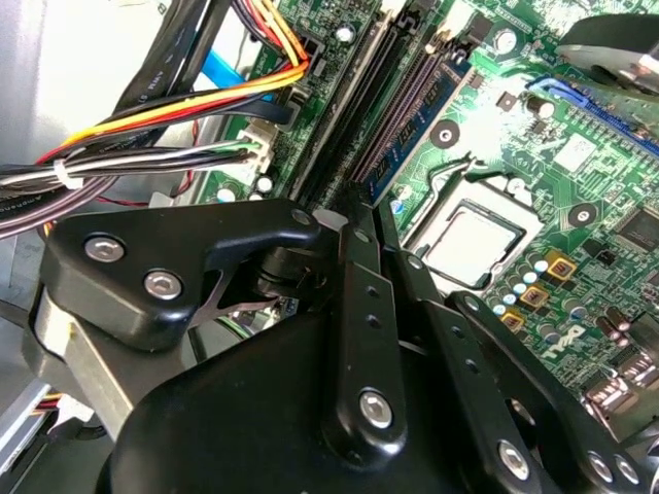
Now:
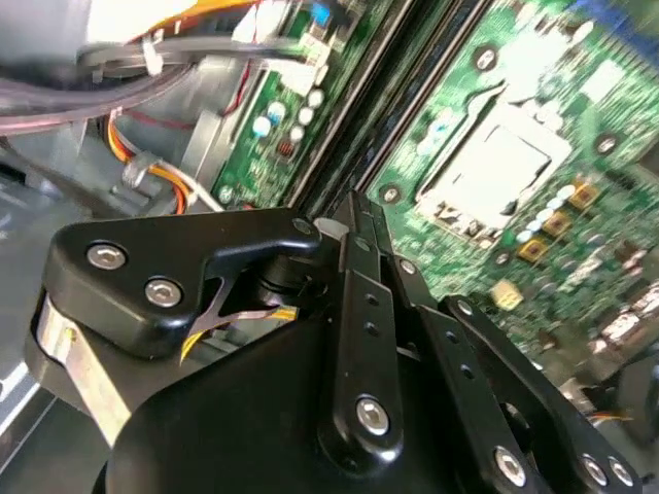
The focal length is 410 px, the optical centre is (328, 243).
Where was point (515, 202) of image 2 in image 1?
[488, 275]
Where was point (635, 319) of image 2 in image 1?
[624, 387]
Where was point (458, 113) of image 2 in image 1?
[421, 189]
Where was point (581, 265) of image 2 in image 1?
[563, 333]
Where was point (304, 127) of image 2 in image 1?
hidden
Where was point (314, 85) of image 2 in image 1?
[260, 173]
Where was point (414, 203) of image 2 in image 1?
hidden
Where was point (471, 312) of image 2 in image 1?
on the gripper
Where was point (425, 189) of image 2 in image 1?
hidden
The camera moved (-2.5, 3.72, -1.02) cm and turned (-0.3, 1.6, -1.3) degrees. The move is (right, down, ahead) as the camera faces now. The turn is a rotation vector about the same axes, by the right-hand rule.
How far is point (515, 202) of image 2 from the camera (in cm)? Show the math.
In image 1: (488, 275)
Lens distortion: small
Corrected for the turn = (488, 275) rotated by (0.3, -1.6, 1.3) degrees = (474, 276)
Parallax in y = 276 - 202 = 74 px
Pixels from centre = 276 - 243 = 33 px
Depth = (focal length × move down - pixels from centre × move ahead) / parallax = (410 × 3.72 - 33 × (-1.02)) / 74 = (1525.2 - (-33.66)) / 74 = 1558.86 / 74 = 21.1 cm
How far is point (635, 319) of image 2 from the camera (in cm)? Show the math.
In image 1: (624, 387)
Lens distortion: small
Corrected for the turn = (624, 387) rotated by (0.3, -1.6, 1.3) degrees = (603, 388)
Parallax in y = 388 - 319 = 69 px
Pixels from centre = 388 - 243 = 145 px
Depth = (focal length × move down - pixels from centre × move ahead) / parallax = (410 × 3.72 - 145 × (-1.02)) / 69 = (1525.2 - (-147.9)) / 69 = 1673.1 / 69 = 24.2 cm
